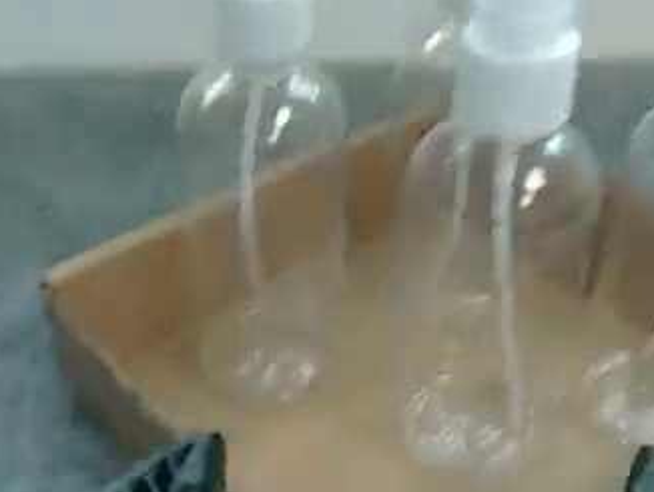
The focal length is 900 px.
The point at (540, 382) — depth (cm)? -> 26.2 cm
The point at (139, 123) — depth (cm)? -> 38.3 cm
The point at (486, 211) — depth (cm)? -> 19.3 cm
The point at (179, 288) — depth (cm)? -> 26.5 cm
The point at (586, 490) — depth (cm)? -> 23.3 cm
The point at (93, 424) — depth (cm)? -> 25.0 cm
